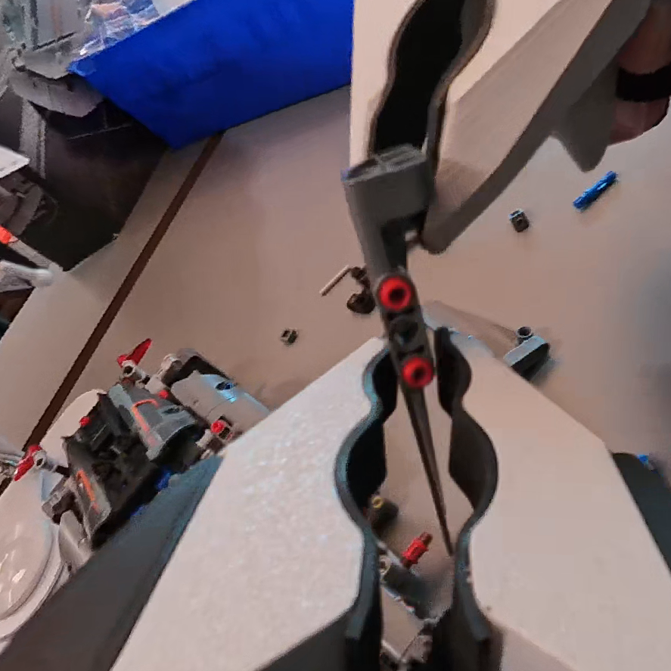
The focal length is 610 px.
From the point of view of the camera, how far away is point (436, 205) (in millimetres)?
115

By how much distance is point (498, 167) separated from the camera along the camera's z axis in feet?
0.373

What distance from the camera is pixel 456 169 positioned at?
0.372 ft

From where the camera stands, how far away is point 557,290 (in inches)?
10.91

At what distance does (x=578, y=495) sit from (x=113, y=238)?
1.922ft

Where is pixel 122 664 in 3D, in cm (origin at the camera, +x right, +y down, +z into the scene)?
(-2.2, 3.5, 6.6)

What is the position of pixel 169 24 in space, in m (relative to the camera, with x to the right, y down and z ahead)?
(-0.117, -0.227, 0.503)

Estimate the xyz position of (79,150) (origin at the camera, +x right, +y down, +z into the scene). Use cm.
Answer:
(-21.5, -15.6, 58.7)

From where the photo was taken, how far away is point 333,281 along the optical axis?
0.377 meters

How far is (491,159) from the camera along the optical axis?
0.371 feet

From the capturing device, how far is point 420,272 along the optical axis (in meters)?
0.339

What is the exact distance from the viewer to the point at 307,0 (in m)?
0.449

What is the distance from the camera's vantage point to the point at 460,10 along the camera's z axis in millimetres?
140
